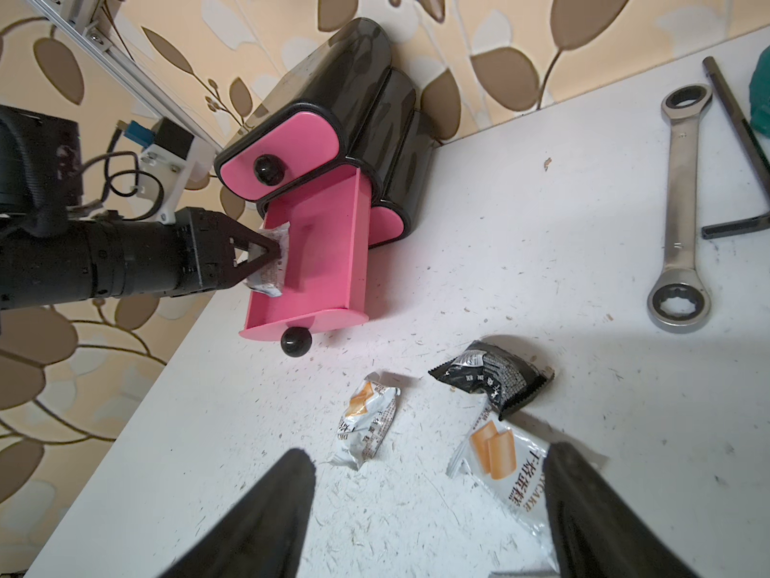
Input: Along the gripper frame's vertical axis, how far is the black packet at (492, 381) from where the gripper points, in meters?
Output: Down by 0.076 meters
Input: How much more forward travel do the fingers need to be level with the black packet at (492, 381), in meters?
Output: 0.118 meters
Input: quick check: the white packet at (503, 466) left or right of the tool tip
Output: Right
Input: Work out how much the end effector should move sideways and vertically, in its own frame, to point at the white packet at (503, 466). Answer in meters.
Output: Right by 0.051 meters, down by 0.101 meters
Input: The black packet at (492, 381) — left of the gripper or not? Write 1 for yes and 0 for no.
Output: 0
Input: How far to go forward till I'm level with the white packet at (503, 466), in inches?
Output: 2.9 inches
